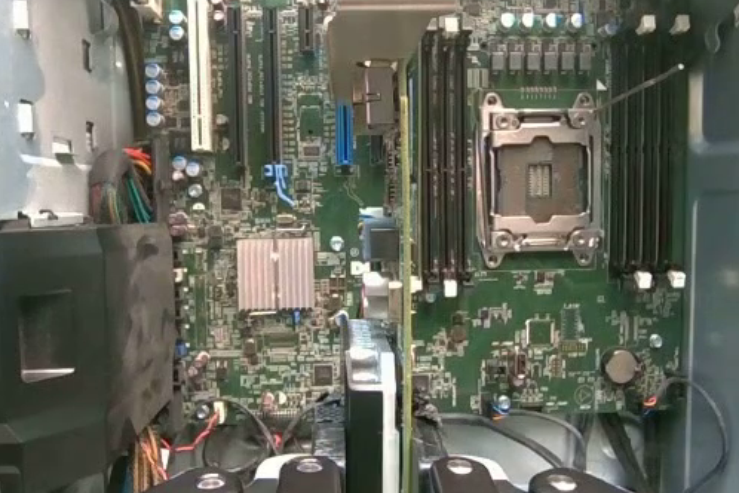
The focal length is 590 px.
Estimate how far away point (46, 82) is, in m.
0.238
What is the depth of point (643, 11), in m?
0.343
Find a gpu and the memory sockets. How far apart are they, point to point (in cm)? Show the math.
Gpu: pixel (376, 416), depth ≈ 12.1 cm
Memory sockets: pixel (444, 147), depth ≈ 34.2 cm
Difference across the image ≈ 10.5 cm
Depth difference = 34.2 - 12.1 = 22.1 cm
Straight-line distance = sqrt(difference across the image^2 + depth difference^2) = sqrt(10.5^2 + 22.1^2) = 24.5 cm
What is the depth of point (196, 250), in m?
0.344
